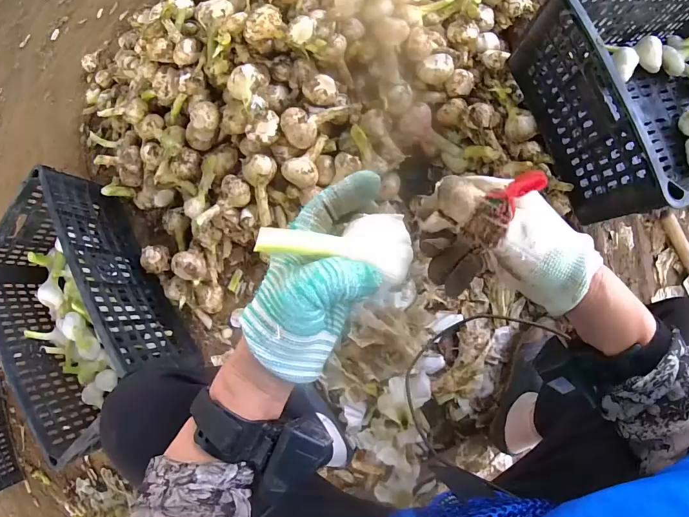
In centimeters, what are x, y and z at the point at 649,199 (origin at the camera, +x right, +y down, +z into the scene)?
(32.4, -7.2, 33.4)

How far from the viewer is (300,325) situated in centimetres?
22.5

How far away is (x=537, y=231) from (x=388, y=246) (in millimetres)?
95

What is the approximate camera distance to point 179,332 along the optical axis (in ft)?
2.196

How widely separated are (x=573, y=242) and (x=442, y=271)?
0.094m

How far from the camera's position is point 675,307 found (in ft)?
0.939

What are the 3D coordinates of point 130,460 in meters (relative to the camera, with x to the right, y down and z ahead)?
(-0.175, 0.152, 0.251)

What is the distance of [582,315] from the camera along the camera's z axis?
230 millimetres

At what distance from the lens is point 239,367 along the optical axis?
0.798 ft

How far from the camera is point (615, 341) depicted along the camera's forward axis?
0.714 ft

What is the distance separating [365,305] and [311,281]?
15.93 inches

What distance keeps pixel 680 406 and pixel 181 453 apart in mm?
357

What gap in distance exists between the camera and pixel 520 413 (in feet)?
1.691

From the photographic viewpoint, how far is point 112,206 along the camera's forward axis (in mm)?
689

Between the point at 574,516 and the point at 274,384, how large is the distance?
0.208 meters

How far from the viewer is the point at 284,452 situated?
237 mm

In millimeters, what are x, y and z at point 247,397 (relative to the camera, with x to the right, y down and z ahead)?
(-64, 88, 241)
